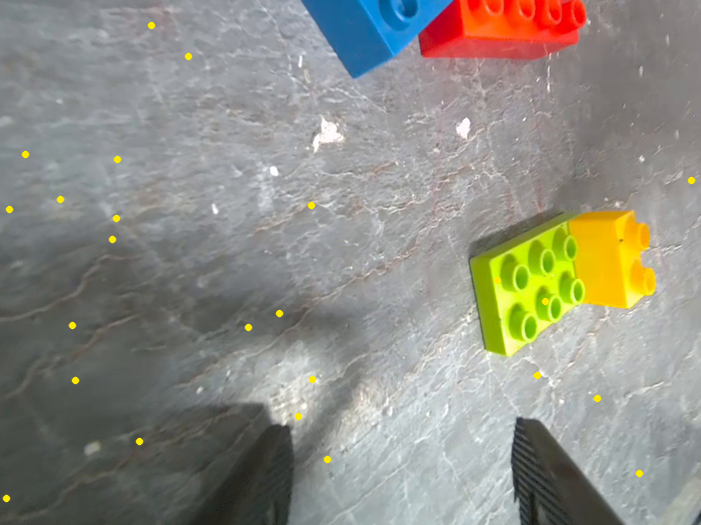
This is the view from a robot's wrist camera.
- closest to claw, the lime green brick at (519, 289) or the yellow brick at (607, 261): the lime green brick
